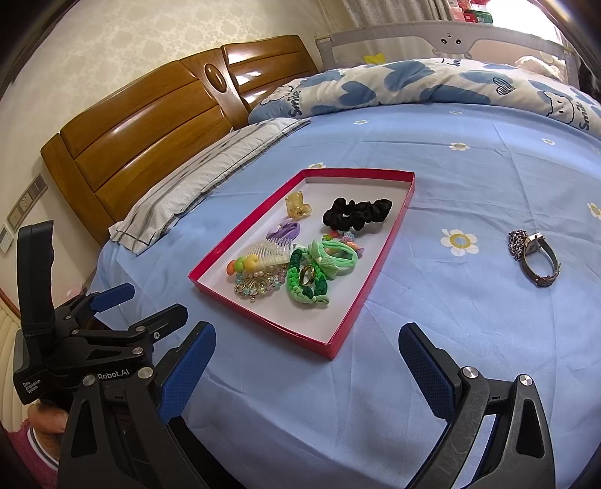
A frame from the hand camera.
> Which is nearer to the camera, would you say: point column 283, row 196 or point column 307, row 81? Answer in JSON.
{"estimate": "point column 283, row 196"}
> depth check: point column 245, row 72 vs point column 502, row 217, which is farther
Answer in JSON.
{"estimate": "point column 245, row 72"}
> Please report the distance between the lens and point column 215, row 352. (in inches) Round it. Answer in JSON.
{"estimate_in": 8}
